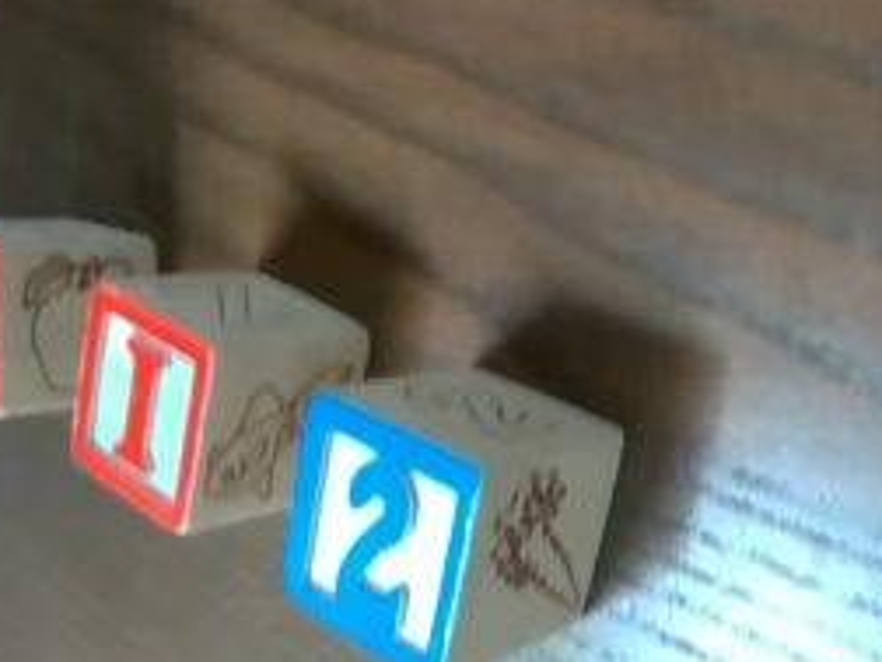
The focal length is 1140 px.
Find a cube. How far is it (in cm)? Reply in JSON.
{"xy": [453, 499], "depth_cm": 13.0}
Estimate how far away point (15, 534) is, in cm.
24.6
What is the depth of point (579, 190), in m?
0.153
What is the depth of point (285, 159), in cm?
18.5
